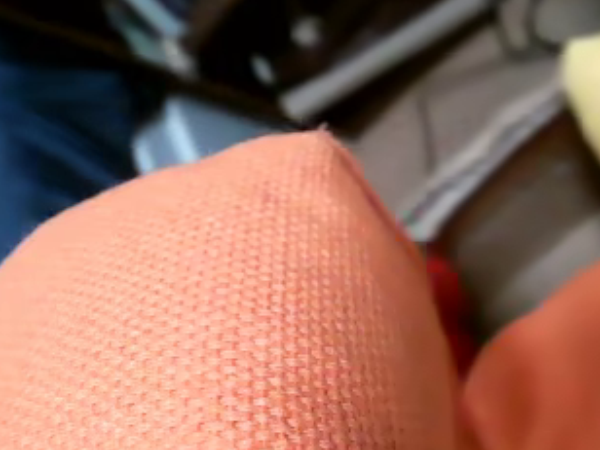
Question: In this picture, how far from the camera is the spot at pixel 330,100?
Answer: 73.5 centimeters

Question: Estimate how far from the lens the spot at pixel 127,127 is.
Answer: 70.4 centimeters

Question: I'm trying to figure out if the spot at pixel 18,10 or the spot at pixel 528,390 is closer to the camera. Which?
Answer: the spot at pixel 528,390

